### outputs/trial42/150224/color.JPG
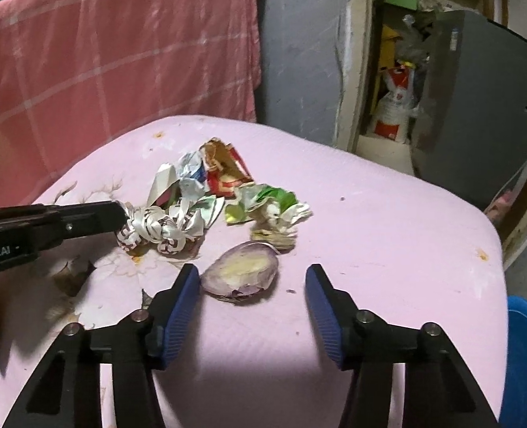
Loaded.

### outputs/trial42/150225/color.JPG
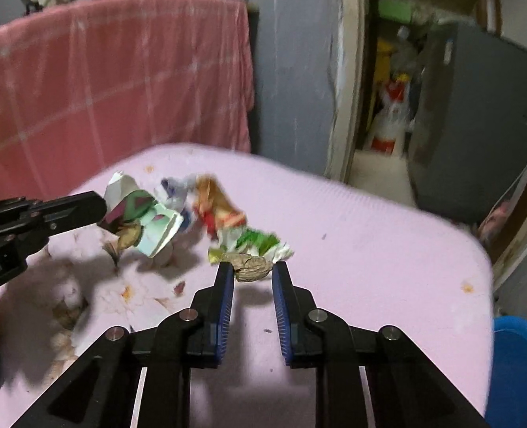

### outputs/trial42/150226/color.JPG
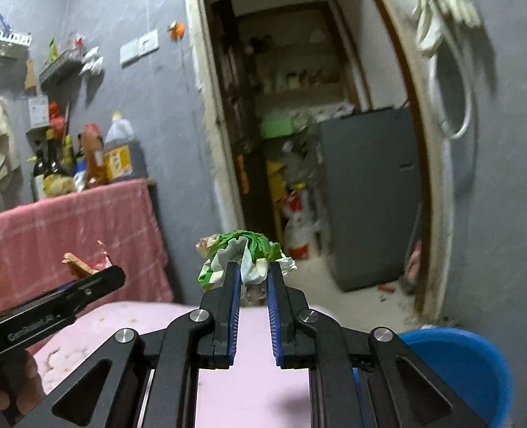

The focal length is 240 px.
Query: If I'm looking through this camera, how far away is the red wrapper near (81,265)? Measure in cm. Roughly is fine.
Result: 16 centimetres.
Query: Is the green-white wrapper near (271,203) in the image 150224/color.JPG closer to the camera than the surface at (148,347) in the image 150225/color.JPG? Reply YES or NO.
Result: NO.
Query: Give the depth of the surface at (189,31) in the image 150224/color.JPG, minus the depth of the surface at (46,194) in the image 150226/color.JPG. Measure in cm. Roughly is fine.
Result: -28 centimetres.
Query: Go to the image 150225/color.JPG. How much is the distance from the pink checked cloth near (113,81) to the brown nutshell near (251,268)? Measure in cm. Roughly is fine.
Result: 31 centimetres.
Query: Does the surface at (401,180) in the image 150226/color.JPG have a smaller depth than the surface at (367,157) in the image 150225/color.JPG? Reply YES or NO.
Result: YES.
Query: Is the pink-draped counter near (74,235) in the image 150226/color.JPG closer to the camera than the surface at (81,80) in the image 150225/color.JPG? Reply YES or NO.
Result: NO.
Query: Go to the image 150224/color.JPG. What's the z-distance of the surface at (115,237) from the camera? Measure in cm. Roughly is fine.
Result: 15 centimetres.
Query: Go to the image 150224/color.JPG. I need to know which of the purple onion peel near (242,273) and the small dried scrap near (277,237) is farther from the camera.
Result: The small dried scrap.
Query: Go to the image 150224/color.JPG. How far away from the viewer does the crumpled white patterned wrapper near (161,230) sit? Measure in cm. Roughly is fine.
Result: 13 centimetres.
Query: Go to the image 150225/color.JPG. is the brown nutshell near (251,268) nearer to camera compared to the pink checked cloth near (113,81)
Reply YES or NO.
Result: YES.
